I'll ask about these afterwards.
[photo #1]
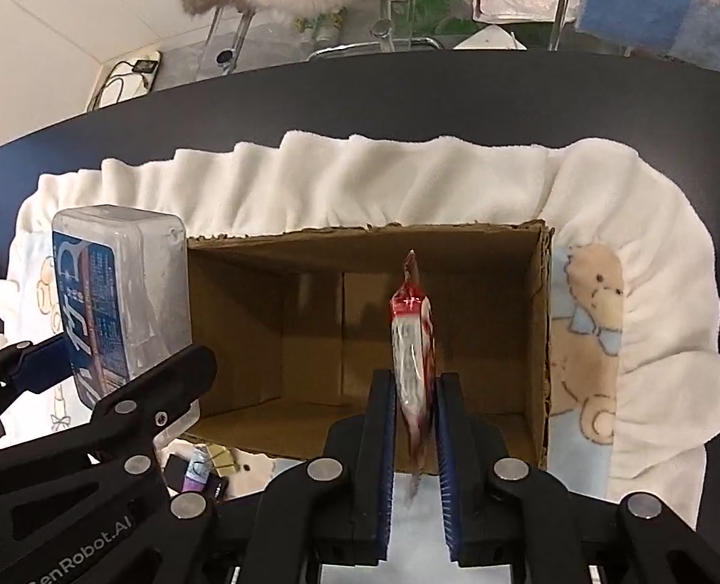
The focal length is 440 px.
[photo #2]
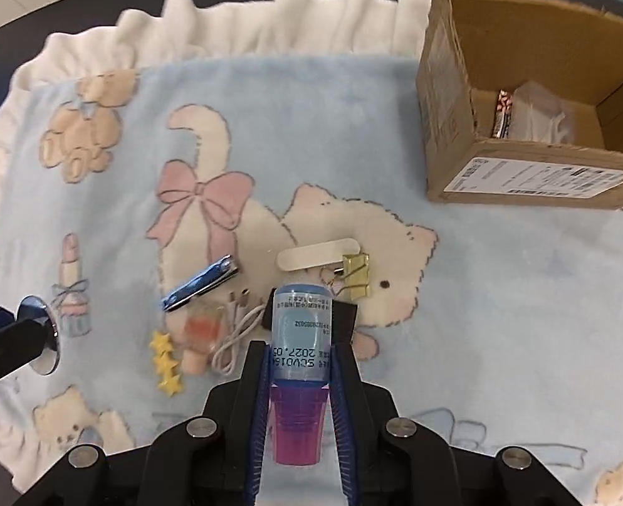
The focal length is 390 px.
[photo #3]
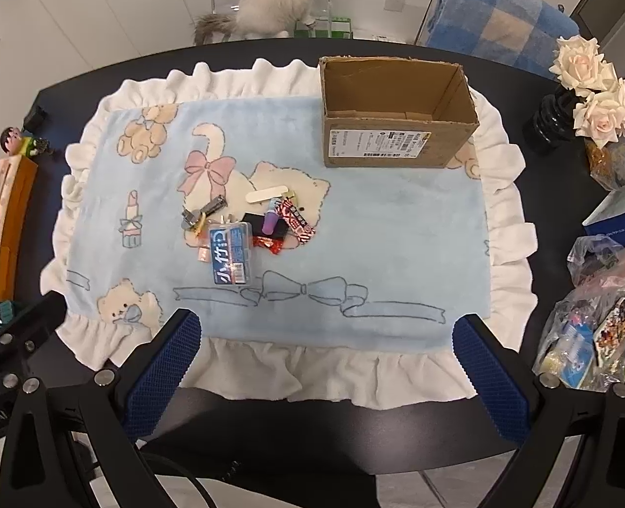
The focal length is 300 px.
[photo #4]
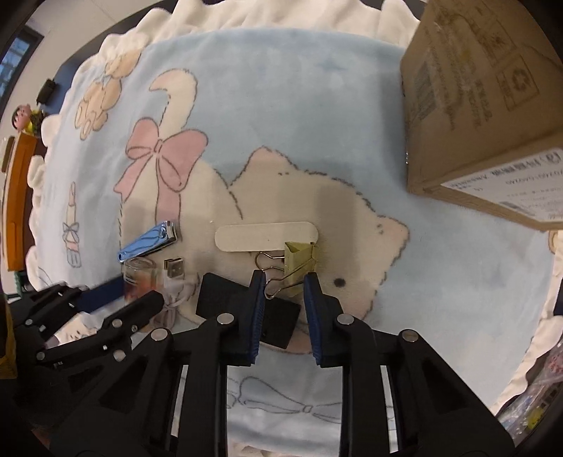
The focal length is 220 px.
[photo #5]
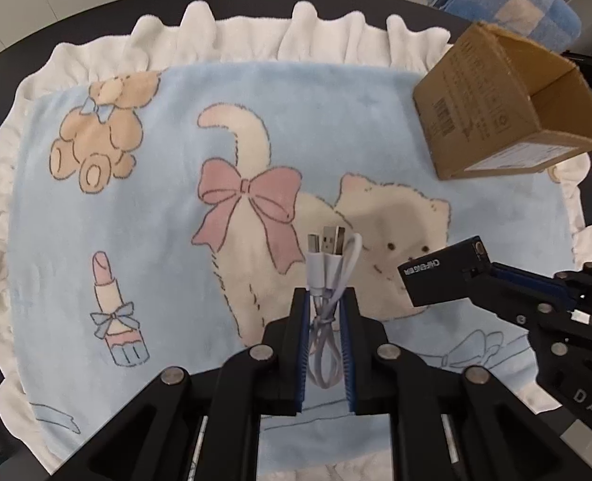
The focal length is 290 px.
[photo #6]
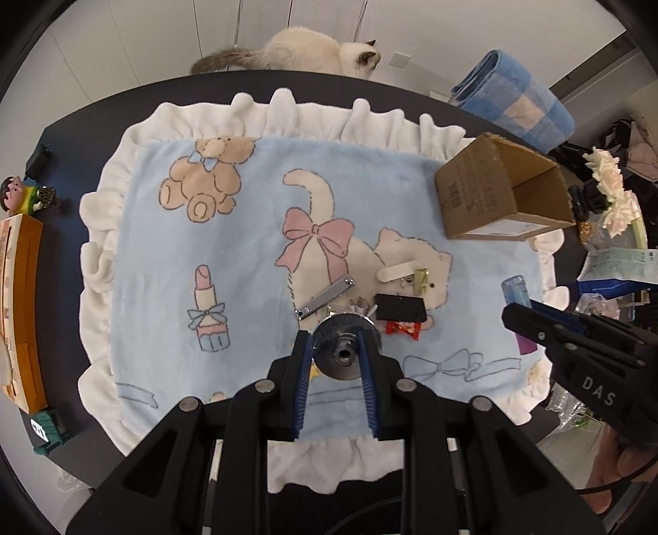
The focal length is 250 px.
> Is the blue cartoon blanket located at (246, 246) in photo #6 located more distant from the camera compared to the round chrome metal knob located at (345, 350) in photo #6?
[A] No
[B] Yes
[B]
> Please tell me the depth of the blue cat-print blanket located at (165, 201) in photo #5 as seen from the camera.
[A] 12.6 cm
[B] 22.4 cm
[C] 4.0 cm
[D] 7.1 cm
[B]
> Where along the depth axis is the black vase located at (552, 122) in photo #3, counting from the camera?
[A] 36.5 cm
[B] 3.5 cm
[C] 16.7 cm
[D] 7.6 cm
[A]
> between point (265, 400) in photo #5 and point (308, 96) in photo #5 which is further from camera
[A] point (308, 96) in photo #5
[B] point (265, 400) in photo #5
[A]
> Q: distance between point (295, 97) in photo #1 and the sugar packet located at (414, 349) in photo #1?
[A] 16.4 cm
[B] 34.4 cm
[B]
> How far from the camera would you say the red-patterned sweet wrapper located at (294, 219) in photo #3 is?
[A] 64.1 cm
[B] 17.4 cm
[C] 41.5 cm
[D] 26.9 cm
[C]
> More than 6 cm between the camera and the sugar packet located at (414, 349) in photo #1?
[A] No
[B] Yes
[B]
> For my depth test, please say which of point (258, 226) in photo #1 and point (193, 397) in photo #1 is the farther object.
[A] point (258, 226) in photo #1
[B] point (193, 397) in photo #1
[A]
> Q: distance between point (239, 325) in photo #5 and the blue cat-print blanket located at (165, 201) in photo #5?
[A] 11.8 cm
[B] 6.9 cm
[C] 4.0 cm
[A]
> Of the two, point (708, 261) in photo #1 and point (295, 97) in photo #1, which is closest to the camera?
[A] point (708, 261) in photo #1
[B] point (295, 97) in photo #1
[A]
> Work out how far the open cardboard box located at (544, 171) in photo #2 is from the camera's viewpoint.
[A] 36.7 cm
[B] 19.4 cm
[B]
